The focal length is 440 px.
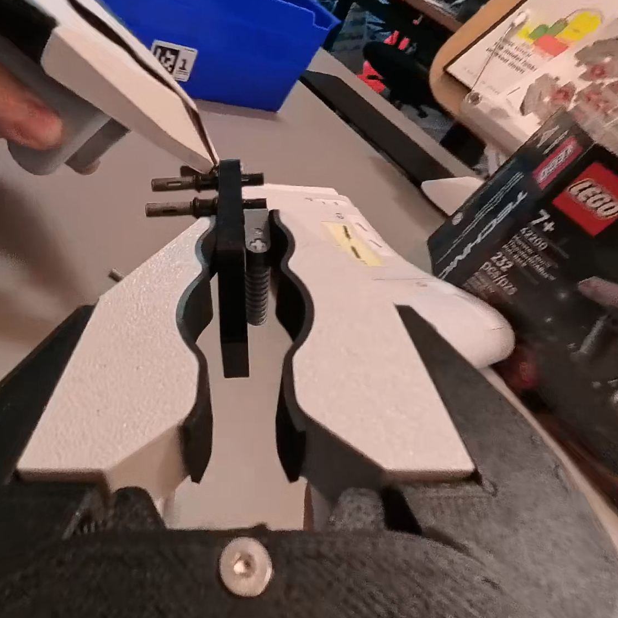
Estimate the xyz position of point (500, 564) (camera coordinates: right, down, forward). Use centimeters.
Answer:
(2.2, 3.0, 6.2)

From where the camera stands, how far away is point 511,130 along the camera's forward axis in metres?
0.370

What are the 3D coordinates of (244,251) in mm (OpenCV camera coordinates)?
(-19, -17, 124)

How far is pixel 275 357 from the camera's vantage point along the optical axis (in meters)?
0.235

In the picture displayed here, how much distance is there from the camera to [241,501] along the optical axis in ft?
0.593

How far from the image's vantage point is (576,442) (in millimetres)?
299

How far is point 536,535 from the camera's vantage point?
0.065 meters

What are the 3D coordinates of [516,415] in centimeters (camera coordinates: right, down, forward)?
(3.2, 1.6, 8.0)

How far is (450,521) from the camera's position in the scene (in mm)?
65

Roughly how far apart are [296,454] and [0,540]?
0.143 ft

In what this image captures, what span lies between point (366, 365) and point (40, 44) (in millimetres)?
133

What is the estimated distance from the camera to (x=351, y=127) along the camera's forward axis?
53.5cm

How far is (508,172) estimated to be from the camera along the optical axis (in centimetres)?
34.1

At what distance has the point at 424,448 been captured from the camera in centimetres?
7.3
